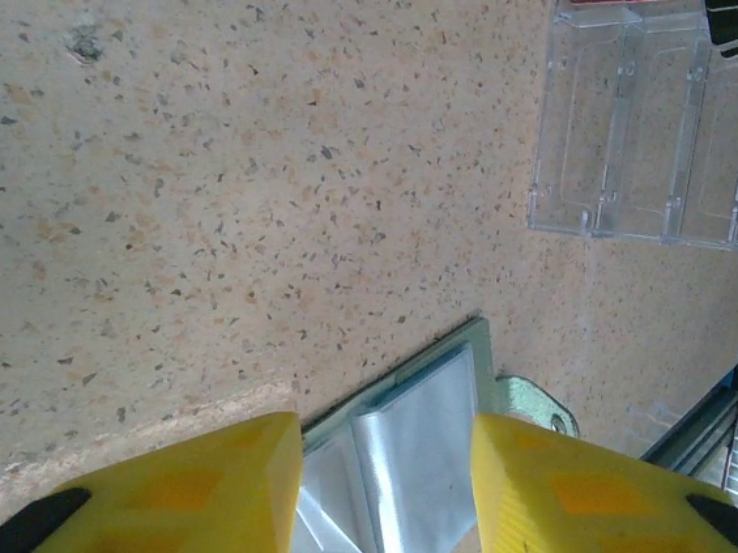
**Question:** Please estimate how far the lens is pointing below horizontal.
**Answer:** 48 deg.

